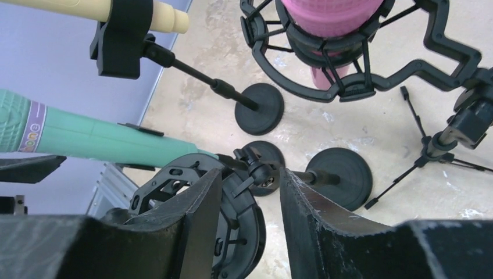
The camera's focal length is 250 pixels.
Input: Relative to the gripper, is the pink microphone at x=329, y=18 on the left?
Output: No
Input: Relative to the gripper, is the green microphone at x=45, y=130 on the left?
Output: Yes
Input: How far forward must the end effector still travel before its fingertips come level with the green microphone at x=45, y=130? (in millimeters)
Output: About 41 mm
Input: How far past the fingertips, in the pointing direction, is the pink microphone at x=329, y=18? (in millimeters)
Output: About 15 mm
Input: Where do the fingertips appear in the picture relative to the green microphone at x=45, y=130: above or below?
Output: Below
